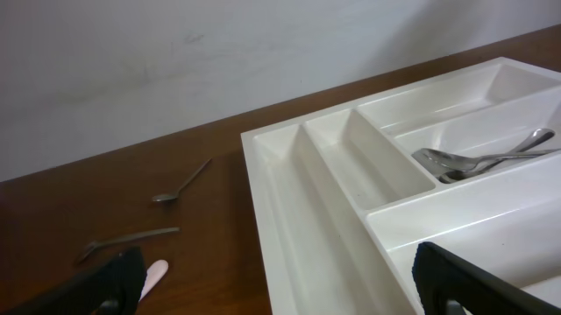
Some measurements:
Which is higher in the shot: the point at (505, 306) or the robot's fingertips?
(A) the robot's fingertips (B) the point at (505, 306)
A
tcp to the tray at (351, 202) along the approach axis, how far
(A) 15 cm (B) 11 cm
A
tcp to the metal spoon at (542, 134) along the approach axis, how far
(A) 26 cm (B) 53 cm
A
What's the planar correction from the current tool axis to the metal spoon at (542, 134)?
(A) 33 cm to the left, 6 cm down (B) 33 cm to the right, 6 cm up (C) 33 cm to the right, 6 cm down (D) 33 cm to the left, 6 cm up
C
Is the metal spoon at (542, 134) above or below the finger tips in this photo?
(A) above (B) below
A
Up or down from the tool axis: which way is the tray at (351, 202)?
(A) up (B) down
B
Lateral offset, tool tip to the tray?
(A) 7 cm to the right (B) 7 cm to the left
A
